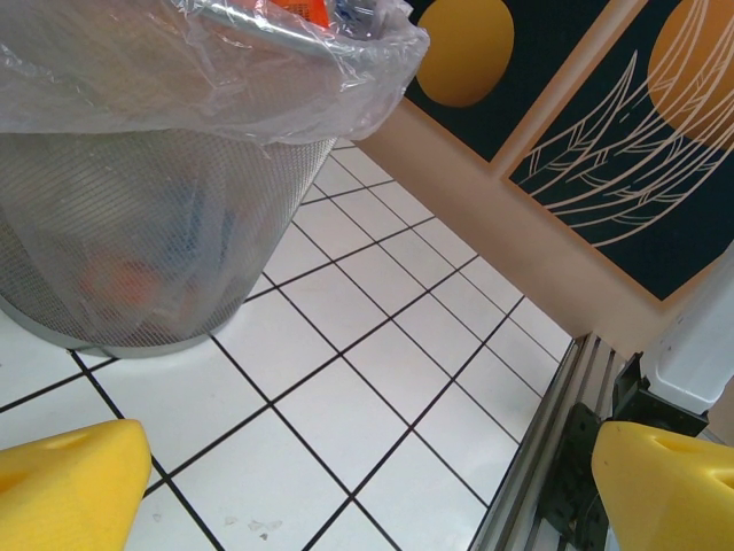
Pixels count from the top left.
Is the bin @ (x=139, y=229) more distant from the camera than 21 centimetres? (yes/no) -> yes
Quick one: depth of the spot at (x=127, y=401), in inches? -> 13.0 inches
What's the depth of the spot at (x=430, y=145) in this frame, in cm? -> 82.8 centimetres
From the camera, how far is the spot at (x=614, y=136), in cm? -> 66.8 centimetres
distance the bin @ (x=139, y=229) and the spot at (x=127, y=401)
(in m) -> 0.144 metres
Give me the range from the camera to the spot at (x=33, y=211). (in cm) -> 25.7 centimetres
